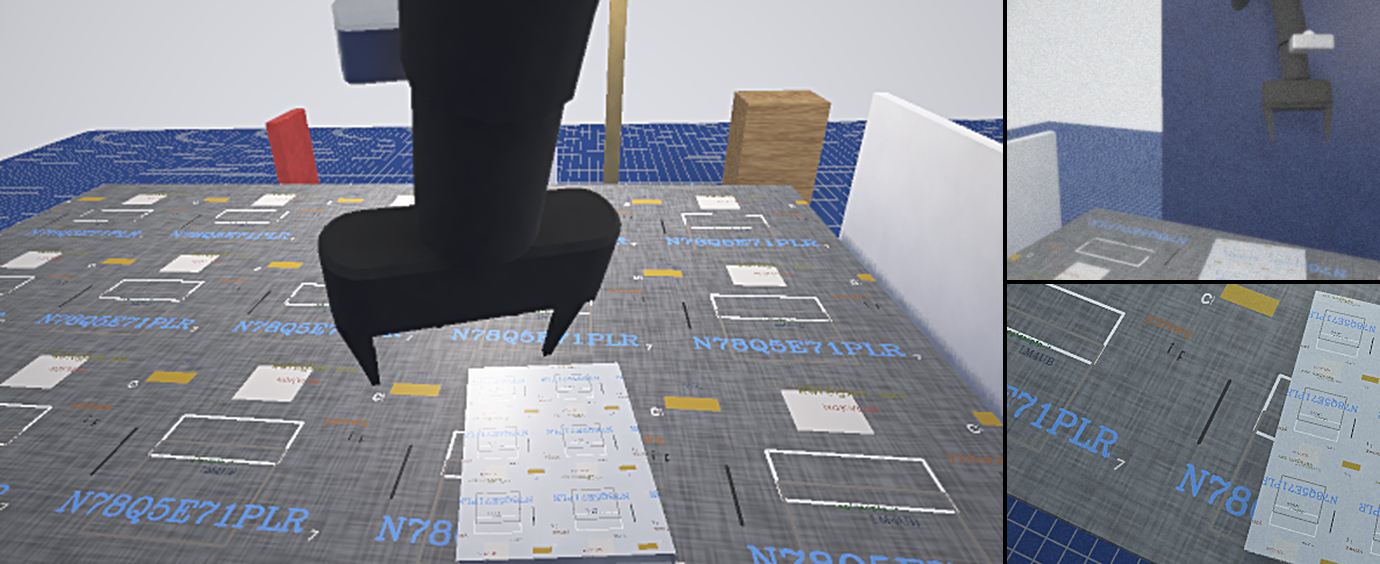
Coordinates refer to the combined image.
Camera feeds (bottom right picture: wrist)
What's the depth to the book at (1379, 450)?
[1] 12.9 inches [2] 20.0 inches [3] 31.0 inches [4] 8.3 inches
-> [1] 12.9 inches
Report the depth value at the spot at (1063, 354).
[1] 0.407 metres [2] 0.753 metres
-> [1] 0.407 metres
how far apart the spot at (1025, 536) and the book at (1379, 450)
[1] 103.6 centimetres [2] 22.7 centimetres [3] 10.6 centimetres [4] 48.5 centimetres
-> [1] 103.6 centimetres
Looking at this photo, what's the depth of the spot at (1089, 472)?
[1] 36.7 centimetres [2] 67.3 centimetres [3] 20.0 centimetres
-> [1] 36.7 centimetres
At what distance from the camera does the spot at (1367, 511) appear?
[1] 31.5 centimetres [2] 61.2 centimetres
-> [1] 31.5 centimetres
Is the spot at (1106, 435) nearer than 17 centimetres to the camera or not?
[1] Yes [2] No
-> [2] No
